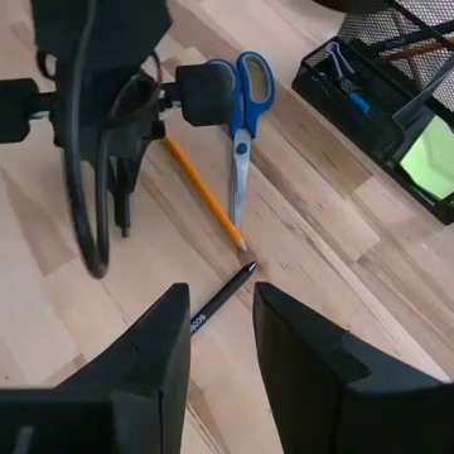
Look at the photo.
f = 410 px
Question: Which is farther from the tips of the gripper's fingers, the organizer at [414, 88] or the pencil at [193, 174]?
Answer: the organizer

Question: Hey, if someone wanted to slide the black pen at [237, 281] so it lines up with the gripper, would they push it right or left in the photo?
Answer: left

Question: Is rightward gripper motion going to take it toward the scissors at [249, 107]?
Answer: yes

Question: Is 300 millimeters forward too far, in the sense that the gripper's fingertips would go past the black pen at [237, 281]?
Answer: yes

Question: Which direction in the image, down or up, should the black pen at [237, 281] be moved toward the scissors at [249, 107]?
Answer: up

